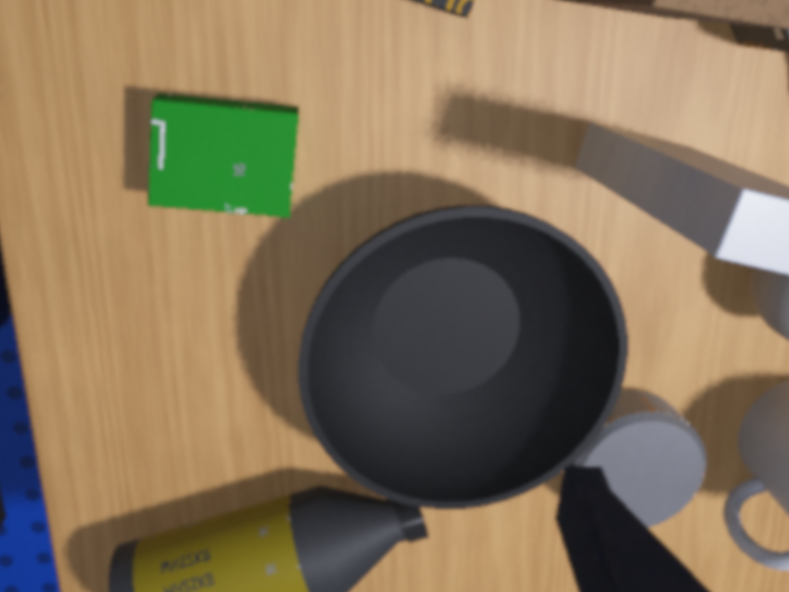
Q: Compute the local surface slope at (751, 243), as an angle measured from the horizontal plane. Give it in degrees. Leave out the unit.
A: 0
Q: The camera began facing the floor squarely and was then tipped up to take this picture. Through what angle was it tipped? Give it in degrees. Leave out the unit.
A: 24
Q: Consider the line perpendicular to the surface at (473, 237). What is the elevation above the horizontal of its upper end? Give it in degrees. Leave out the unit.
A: 51
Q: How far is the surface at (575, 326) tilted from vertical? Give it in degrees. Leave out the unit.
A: 43
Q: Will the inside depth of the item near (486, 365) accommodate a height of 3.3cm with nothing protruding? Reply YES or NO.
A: YES
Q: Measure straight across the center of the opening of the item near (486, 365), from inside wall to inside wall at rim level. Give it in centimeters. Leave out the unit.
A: 16.9
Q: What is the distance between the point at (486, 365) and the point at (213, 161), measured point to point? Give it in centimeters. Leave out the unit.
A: 20.7
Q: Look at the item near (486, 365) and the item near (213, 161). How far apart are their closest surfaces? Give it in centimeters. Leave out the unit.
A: 3.7
